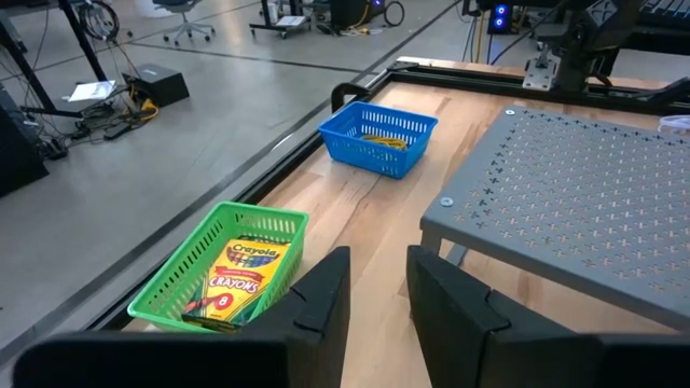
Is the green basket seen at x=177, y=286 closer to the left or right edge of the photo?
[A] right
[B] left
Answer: B
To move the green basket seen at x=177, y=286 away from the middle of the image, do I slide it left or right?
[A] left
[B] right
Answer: A
